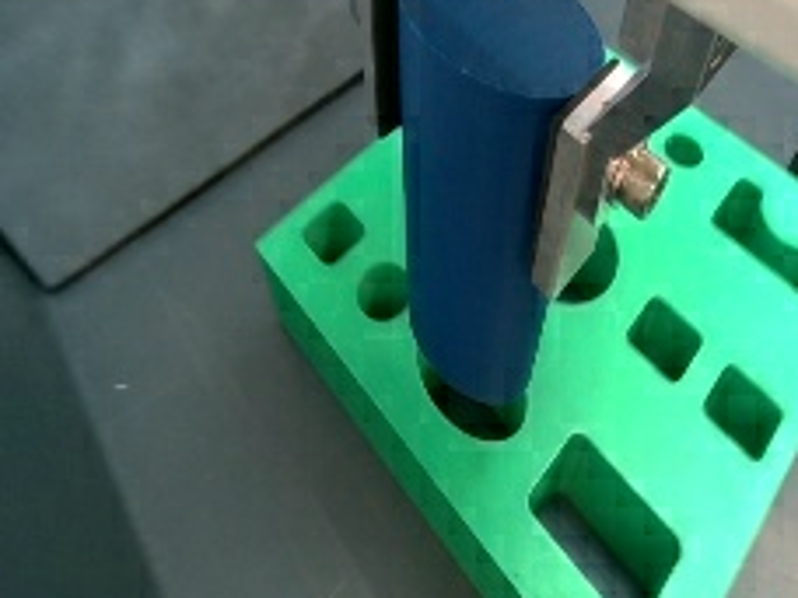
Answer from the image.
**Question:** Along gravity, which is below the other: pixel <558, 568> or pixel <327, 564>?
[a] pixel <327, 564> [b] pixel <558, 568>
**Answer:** a

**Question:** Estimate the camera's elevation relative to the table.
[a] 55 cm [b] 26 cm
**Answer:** b

